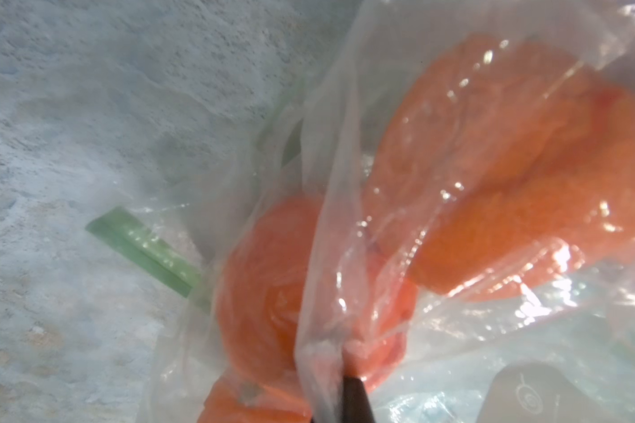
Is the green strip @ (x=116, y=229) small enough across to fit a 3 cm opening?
Yep.
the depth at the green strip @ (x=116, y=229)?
13.2 cm.
